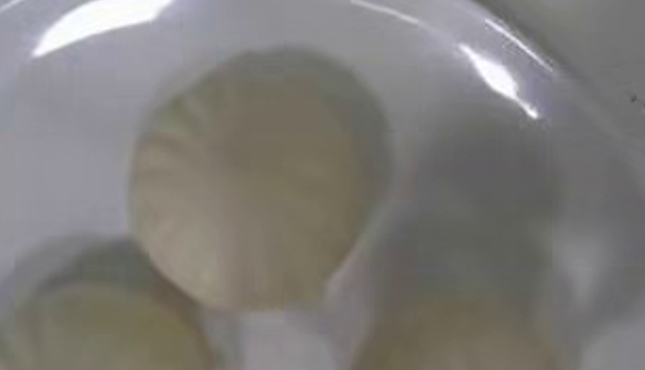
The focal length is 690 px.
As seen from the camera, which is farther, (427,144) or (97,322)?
(427,144)

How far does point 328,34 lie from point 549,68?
7.8 cm

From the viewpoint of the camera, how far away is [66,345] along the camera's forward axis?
0.21 metres

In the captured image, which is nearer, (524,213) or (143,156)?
(143,156)

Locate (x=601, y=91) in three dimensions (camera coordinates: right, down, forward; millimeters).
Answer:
(112, -38, 266)

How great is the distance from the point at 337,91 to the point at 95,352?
0.12 m

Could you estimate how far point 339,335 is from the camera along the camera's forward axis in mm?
252

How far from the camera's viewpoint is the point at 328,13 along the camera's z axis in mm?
245

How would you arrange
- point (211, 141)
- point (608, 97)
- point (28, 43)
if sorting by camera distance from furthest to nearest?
1. point (608, 97)
2. point (28, 43)
3. point (211, 141)

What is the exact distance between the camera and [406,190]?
0.26 m

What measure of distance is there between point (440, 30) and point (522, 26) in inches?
1.88

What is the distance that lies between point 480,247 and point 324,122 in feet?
0.25

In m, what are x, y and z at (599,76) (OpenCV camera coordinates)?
(0.111, -0.044, 0.267)

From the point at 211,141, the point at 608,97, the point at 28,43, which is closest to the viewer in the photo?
the point at 211,141

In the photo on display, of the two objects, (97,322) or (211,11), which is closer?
(97,322)

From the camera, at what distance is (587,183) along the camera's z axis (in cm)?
24.1

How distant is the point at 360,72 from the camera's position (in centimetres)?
25.1

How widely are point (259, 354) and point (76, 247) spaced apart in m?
0.07

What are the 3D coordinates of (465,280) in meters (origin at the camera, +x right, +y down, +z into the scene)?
(0.054, 0.036, 0.253)

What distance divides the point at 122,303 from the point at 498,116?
5.67 inches

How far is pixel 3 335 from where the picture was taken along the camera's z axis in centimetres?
22.0

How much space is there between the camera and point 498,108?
0.24 m

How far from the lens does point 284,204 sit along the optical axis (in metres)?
0.21
